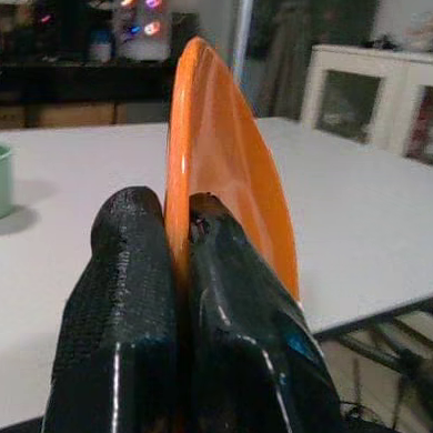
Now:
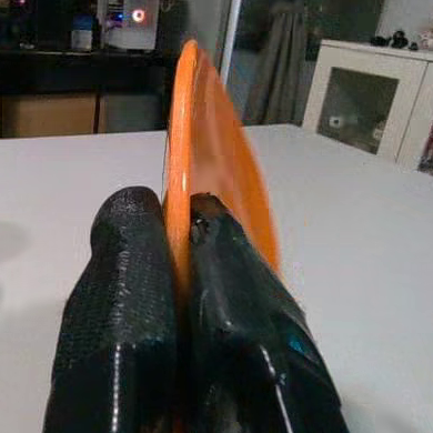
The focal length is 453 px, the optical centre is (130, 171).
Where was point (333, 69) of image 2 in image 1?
[326, 70]
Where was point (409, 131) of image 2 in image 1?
[395, 123]
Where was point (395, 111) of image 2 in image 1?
[383, 105]
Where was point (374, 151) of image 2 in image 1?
[366, 143]
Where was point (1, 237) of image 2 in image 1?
[39, 189]
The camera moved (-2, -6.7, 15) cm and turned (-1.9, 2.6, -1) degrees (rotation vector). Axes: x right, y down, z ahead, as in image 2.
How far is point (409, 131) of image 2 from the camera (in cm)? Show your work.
Match in image 1: (395, 123)
Lens distortion: small
Without the rotation = (395, 123) rotated by (1.9, -2.6, 1) degrees = (370, 114)
Shift in x = 370 − 409 = -39 px
Pixels from centre = 370 − 130 = 240 px
Depth = (focal length × move right − pixels from centre × move ahead) ÷ shift = (453 × (-2) − 240 × 15) ÷ (-39) = (-906 − 3600) ÷ (-39) = -4506 ÷ (-39) = 115.5 cm
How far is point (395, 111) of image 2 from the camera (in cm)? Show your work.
Match in image 1: (383, 105)
Lens distortion: small
Without the rotation = (383, 105) rotated by (1.9, -2.6, 1) degrees = (359, 96)
Shift in x = 359 − 395 = -36 px
Pixels from centre = 359 − 130 = 229 px
Depth = (focal length × move right − pixels from centre × move ahead) ÷ shift = (453 × (-2) − 229 × 15) ÷ (-36) = (-906 − 3435) ÷ (-36) = -4341 ÷ (-36) = 120.6 cm
